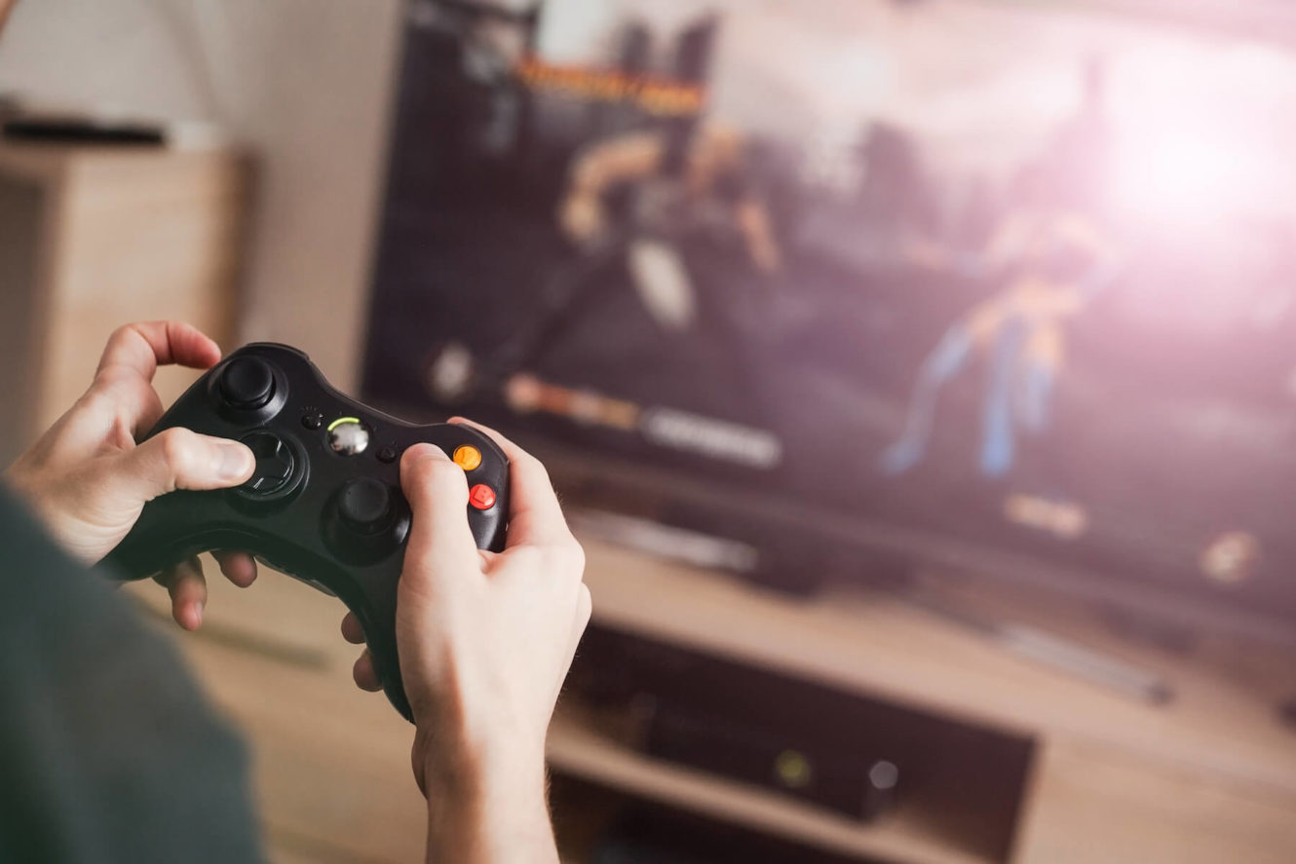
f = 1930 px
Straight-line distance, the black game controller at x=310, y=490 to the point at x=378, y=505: 2.9cm.
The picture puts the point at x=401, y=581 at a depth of 67.4cm.
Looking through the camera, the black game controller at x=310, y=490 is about 71.1cm away.
